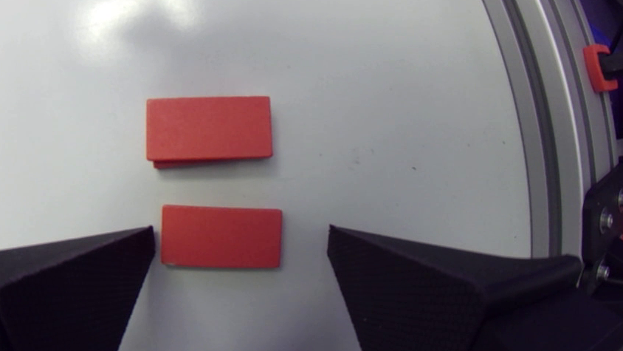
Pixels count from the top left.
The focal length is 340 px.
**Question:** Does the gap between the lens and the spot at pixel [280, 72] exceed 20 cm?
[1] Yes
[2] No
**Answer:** 2

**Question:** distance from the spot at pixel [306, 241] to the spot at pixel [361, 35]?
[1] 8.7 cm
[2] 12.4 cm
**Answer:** 1

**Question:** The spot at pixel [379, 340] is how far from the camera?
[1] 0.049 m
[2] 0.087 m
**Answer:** 2

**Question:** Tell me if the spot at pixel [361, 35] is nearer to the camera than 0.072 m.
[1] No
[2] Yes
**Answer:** 1

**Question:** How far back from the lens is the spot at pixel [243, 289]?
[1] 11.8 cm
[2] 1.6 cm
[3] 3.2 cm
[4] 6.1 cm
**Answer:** 1

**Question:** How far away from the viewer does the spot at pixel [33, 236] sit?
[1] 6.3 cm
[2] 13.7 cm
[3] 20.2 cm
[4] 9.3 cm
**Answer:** 4

